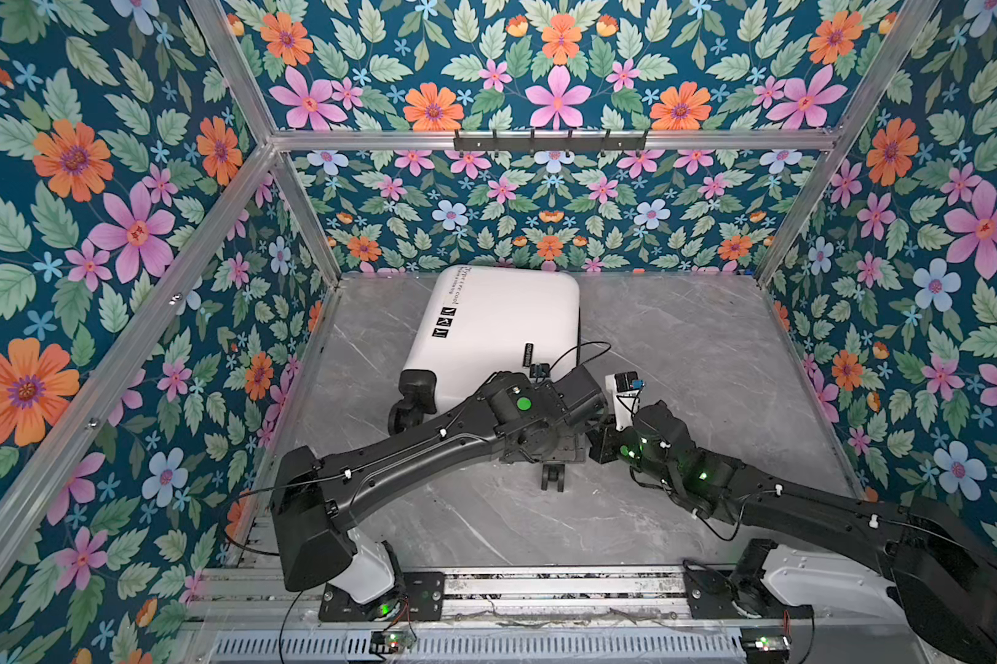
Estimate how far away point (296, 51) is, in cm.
82.1
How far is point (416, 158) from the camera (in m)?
0.992
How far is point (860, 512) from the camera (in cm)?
48.0
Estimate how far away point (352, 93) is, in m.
0.878
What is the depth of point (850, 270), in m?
0.941
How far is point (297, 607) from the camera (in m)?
0.736
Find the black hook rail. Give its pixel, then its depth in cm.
(495, 145), 93.5 cm
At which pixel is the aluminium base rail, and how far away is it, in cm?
(598, 597), 76.1 cm
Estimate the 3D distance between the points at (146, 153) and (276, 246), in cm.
35.6
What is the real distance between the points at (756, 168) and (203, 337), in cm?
116.9
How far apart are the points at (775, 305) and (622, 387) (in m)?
0.734
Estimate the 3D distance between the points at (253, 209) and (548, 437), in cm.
80.4
